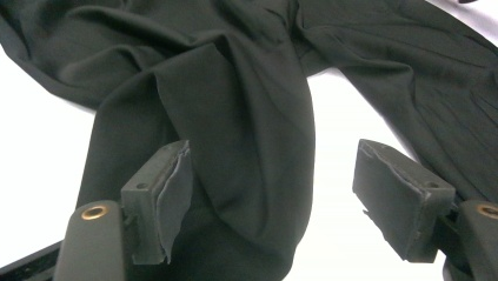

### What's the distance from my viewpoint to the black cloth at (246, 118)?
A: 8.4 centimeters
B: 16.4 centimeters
B

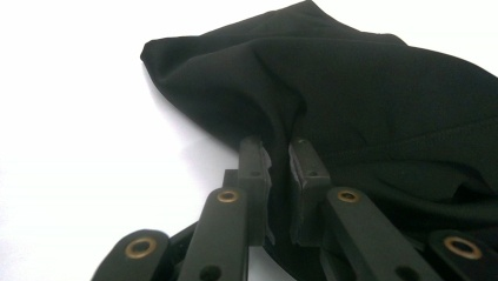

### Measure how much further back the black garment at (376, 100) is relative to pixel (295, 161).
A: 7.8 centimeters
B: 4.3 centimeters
B

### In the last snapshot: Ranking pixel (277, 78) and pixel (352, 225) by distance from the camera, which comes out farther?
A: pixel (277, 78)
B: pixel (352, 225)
A

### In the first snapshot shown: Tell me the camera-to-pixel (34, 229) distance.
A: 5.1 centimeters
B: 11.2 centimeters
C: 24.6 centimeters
B

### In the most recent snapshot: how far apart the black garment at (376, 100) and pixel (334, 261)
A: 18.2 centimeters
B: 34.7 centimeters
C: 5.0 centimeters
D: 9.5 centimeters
D

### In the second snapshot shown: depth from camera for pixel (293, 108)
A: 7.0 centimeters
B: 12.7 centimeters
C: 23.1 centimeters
B

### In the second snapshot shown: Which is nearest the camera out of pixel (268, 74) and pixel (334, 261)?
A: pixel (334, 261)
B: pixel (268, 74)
A

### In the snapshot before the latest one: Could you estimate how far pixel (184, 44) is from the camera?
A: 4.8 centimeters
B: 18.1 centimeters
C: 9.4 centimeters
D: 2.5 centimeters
B

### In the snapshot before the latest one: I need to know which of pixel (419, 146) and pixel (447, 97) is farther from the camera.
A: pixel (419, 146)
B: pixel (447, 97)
B

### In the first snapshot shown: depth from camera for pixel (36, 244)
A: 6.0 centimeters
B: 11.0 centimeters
B

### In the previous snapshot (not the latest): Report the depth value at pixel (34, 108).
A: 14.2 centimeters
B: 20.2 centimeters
A

